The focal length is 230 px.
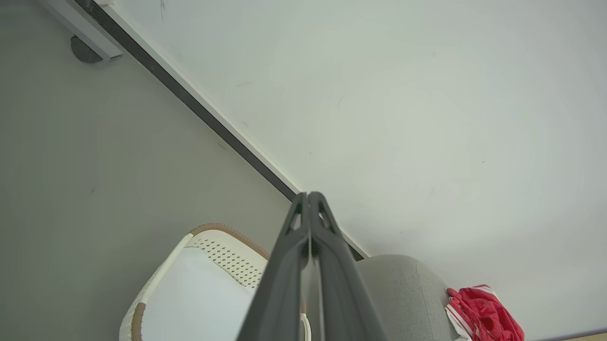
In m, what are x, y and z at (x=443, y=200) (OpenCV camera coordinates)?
(0.480, 0.068, 0.784)

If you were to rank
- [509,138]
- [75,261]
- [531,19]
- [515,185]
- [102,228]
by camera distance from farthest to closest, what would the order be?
[515,185]
[509,138]
[531,19]
[102,228]
[75,261]

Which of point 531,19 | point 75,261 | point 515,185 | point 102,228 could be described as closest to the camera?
point 75,261

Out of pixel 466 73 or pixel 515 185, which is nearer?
pixel 466 73

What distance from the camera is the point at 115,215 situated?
0.438 meters

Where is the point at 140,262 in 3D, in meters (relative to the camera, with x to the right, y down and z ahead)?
(-0.316, 0.158, 0.434)

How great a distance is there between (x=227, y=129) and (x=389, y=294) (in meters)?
0.663

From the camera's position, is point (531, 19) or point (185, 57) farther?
point (185, 57)

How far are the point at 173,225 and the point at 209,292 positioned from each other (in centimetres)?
17.4

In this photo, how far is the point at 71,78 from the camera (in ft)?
1.589

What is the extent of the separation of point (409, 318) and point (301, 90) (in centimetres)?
63.3

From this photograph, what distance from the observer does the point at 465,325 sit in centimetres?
53.6

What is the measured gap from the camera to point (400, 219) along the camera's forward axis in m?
0.865

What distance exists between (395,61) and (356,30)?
0.121 m

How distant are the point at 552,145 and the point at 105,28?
50.40 inches

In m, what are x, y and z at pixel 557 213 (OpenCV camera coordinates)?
(0.864, 0.112, 0.742)

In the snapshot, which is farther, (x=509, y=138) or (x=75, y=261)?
(x=509, y=138)

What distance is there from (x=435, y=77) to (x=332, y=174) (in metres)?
0.399

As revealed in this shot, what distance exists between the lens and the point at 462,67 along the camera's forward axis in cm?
54.6

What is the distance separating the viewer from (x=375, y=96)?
2.027 ft

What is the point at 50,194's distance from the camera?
37.6 cm

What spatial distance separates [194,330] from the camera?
40.1 cm

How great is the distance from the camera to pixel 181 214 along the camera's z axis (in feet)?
1.787
